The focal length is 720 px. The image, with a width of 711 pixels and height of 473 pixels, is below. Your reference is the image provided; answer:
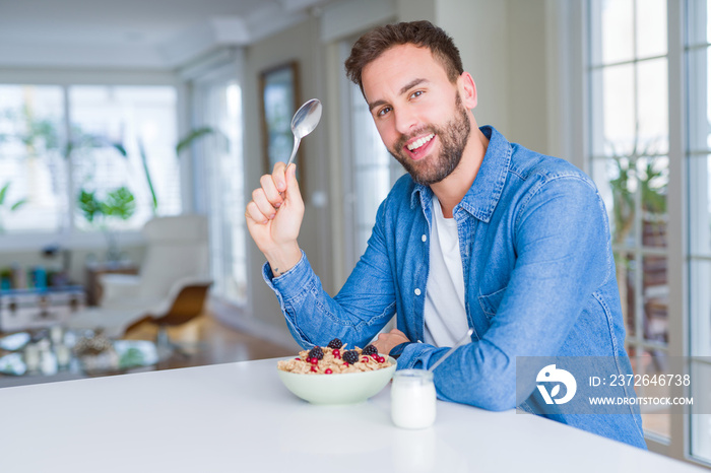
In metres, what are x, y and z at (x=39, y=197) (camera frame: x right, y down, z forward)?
(-3.17, -0.39, 7.23)

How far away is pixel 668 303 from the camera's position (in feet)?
8.90

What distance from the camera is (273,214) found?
1361mm

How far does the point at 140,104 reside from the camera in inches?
300

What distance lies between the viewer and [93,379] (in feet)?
4.35

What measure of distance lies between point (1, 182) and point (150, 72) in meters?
1.87

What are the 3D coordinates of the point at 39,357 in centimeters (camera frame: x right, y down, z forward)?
(-169, 65, 386)

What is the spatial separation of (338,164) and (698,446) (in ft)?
9.49

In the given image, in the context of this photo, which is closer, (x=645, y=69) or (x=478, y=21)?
(x=645, y=69)

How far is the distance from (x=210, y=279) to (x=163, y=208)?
266 centimetres

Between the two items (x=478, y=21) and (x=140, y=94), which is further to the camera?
(x=140, y=94)

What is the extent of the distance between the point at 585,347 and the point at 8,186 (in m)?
6.86

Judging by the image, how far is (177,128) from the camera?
25.4ft

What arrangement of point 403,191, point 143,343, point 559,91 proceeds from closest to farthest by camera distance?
point 403,191, point 559,91, point 143,343

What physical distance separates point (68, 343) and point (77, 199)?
353cm

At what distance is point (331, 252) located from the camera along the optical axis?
194 inches

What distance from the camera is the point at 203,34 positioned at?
6395 mm

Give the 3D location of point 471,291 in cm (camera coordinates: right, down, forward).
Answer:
(22, 10, 136)

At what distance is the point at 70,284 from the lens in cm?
702

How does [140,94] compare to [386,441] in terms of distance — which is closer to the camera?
[386,441]

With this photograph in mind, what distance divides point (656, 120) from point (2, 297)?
521 centimetres

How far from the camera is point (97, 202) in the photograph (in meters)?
7.24

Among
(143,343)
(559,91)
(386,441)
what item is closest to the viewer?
(386,441)
